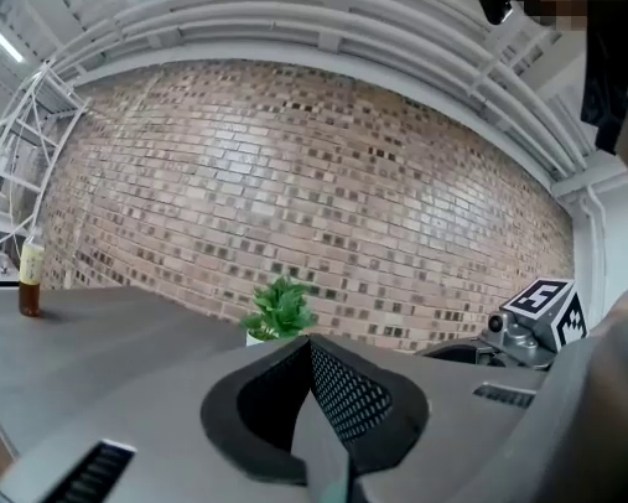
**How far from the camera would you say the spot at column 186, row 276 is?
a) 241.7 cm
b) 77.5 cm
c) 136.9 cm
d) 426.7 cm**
b)

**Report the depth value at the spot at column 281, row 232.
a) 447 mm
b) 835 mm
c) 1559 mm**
b)

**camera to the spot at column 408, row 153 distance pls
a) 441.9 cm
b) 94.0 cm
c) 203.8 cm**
b)

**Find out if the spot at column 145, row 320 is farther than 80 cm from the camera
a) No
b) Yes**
a)

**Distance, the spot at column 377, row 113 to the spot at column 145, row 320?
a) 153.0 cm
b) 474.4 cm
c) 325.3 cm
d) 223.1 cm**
a)

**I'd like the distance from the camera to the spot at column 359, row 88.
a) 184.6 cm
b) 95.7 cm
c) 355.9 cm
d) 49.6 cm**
b)

